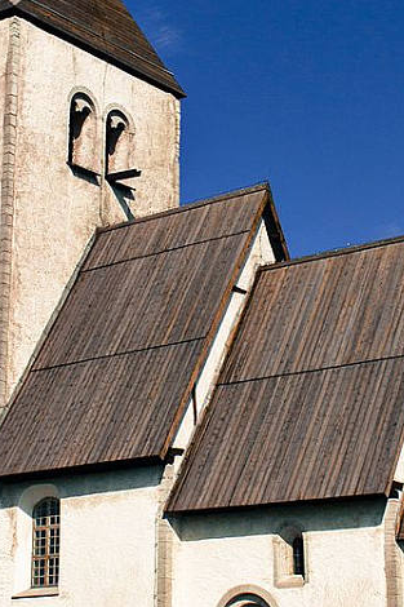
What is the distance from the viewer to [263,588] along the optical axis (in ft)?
80.2

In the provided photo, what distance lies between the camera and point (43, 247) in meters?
30.8

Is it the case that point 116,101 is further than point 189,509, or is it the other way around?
point 116,101

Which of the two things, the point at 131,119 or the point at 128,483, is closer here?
the point at 128,483

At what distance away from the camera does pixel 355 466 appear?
23562mm

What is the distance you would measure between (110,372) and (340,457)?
6.05 meters

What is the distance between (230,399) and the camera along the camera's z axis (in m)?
26.6

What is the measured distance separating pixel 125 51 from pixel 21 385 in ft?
32.5

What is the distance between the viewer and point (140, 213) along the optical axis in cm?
3388

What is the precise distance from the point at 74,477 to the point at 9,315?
4.47 m

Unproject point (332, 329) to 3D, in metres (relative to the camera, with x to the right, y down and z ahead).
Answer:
(2.60, 0.52, 26.59)

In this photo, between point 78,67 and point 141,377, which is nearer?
point 141,377

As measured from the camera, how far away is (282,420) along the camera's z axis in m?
25.4

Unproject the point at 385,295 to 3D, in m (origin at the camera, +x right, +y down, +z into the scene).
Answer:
(3.65, -0.18, 26.52)

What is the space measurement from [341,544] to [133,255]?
9.67 metres

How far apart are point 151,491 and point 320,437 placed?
3.48 meters

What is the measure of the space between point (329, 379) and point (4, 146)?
32.1ft

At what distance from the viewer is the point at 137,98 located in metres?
34.4

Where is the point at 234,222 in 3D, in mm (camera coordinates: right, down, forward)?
(707, -1773, 29007)

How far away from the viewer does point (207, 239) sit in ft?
96.0

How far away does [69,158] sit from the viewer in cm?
3194
